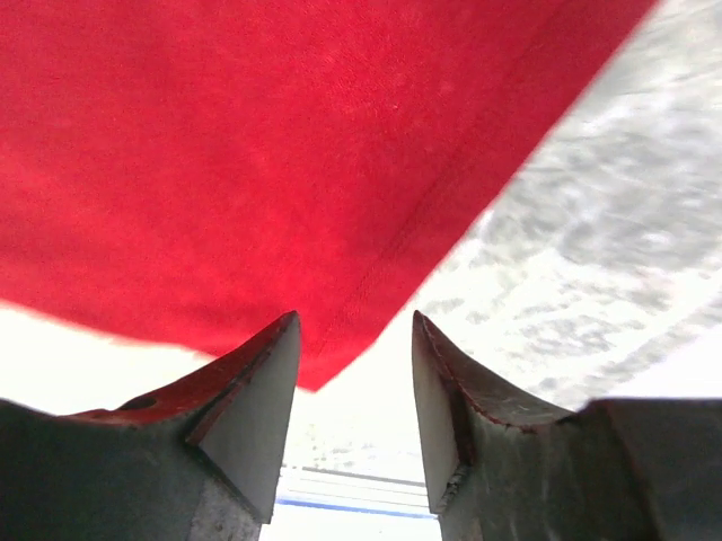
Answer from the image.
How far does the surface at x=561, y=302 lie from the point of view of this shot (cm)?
21
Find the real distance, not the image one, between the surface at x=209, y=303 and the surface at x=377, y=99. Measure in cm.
12
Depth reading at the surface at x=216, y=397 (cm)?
8
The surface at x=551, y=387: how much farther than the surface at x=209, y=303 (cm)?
7
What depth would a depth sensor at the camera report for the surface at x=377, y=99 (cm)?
14
